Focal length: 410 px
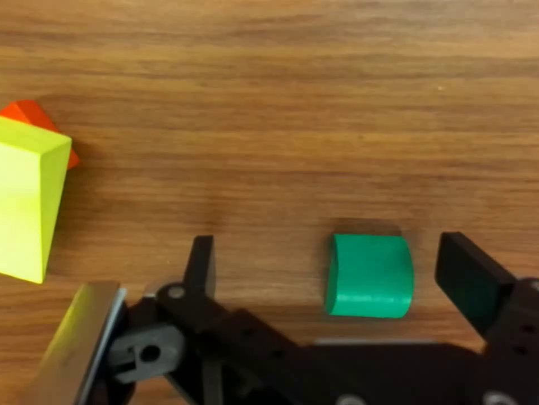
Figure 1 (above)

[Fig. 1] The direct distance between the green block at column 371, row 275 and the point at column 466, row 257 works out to 33 mm.
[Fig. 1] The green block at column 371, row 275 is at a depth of 154 mm.
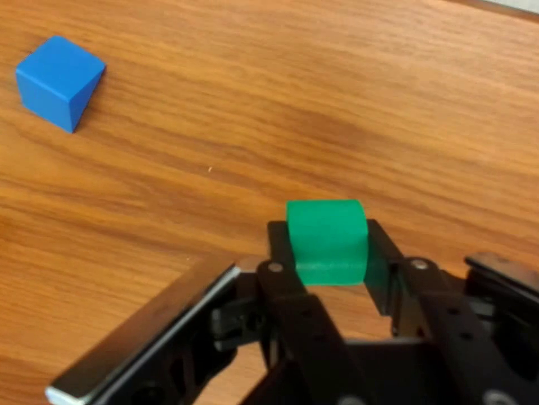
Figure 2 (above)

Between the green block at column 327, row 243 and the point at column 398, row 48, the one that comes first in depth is the green block at column 327, row 243.
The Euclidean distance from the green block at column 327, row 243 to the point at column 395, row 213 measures 74 mm.
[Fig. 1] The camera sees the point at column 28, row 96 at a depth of 155 mm.
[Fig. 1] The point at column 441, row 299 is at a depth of 183 mm.
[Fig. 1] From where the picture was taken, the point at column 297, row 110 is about 157 mm away.
